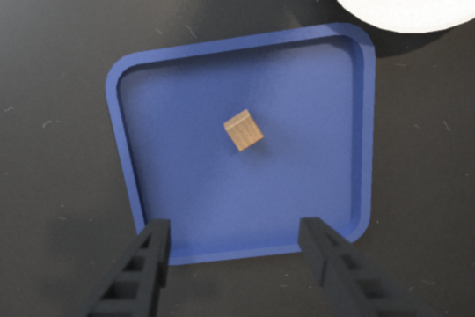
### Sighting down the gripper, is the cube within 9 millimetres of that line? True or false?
False.

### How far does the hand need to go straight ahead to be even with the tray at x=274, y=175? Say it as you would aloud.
One hundred fifty-three millimetres.

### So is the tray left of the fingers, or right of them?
Right.

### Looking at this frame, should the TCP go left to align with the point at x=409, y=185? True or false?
False.

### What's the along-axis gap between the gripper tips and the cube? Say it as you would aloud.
One hundred thirty-five millimetres.

